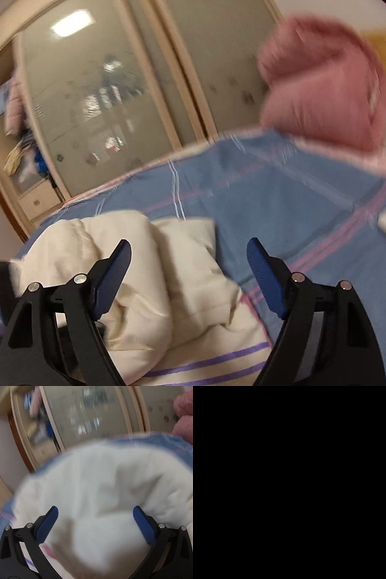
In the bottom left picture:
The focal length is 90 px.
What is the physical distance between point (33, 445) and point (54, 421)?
584mm

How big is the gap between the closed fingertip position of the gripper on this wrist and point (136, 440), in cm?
66.1

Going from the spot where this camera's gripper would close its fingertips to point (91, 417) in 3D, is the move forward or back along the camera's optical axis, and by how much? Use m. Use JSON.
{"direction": "forward", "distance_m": 0.646}

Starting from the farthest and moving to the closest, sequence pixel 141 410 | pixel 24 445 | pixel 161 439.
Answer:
pixel 24 445, pixel 141 410, pixel 161 439

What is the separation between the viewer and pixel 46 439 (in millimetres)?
1005

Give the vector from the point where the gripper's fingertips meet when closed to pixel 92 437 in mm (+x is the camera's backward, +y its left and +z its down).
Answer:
(-783, 41, -519)

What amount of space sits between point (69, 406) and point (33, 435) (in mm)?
693

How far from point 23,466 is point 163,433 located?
113.17 inches

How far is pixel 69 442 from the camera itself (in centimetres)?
96.2

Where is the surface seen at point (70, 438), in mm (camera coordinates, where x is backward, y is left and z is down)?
(-931, 293, -498)

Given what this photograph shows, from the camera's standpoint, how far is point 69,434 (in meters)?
0.900

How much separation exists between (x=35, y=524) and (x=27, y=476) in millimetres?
2551

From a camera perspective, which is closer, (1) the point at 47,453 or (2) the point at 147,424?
(2) the point at 147,424

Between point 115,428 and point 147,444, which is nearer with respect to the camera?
point 147,444

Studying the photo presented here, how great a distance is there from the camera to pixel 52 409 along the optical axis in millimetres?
701

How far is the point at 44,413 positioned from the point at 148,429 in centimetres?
136.1

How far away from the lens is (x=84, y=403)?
0.678 meters

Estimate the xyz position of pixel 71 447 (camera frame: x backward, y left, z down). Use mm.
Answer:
(-991, 288, -415)

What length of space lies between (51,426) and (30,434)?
0.421 metres

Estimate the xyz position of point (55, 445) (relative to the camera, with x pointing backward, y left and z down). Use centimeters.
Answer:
(-104.1, 53.3, -47.6)

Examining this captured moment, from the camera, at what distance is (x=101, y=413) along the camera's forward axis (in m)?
0.738

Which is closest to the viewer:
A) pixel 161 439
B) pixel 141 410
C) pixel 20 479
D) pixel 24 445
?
pixel 161 439

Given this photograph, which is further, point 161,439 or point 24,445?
point 24,445

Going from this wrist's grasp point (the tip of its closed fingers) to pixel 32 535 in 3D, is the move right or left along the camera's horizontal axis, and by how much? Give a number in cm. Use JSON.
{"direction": "left", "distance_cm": 4.8}

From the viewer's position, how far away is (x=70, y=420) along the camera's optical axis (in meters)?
0.797

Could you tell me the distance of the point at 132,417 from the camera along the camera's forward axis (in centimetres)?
73.5

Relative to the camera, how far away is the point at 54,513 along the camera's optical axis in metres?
0.098
